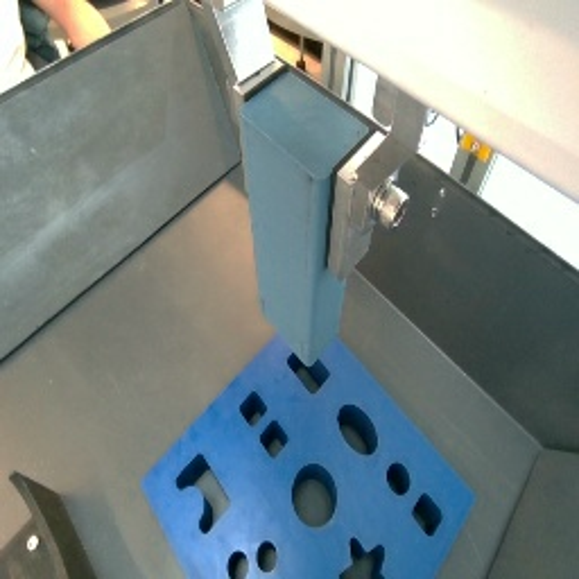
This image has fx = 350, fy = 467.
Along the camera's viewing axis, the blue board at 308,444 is 35.1 centimetres out.
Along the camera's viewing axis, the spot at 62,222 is 47.3 centimetres out.
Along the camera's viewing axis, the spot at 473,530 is 35.9 centimetres out.
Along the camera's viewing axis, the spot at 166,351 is 45.1 centimetres out.
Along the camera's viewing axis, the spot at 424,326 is 45.3 centimetres out.
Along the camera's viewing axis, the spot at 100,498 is 37.6 centimetres out.
